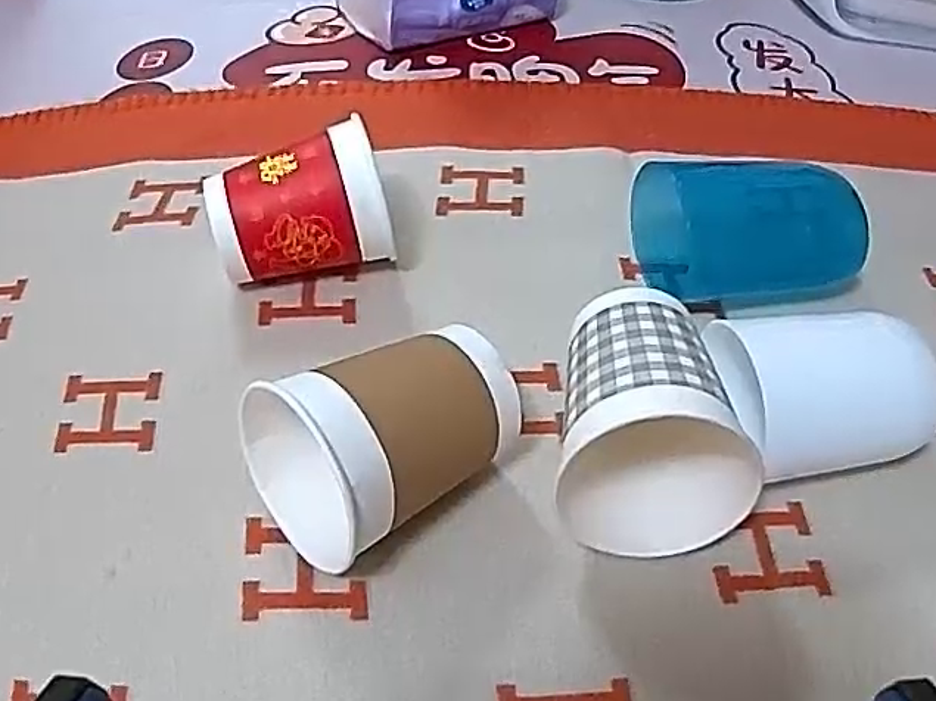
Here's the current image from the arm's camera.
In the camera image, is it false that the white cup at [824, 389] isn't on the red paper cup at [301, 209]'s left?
no
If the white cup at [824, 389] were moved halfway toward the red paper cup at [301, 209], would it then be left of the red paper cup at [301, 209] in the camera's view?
no
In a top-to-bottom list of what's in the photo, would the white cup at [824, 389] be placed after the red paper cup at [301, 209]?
yes
